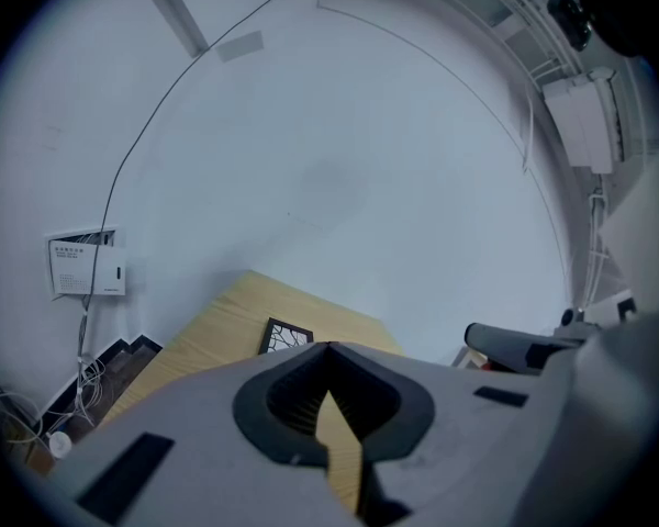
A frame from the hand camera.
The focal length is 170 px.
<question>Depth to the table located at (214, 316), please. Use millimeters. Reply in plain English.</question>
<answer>Somewhere near 288 millimetres.</answer>
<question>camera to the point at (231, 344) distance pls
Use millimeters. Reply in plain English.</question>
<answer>The depth is 254 millimetres.</answer>
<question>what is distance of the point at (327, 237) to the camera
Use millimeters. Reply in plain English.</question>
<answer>About 600 millimetres from the camera.</answer>
